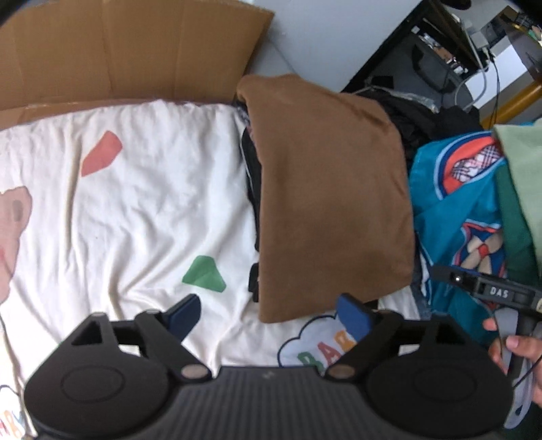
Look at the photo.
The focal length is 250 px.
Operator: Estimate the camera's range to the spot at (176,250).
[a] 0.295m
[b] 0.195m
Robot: a
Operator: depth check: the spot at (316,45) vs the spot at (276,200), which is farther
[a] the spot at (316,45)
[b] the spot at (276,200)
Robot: a
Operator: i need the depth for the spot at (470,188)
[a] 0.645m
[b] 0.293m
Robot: b
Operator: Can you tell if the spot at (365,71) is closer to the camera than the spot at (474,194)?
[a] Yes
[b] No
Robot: b
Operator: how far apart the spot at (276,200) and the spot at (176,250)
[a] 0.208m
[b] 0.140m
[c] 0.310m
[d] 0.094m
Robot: b
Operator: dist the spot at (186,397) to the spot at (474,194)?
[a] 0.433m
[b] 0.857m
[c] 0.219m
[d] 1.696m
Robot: a
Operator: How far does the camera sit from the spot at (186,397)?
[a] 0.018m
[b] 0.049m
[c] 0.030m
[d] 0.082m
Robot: b
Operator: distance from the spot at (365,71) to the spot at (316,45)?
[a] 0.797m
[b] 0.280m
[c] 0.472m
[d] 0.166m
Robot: b
